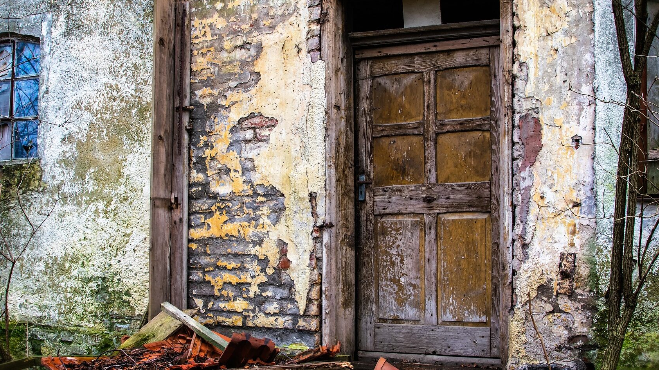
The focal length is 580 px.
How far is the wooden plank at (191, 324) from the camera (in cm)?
339.8
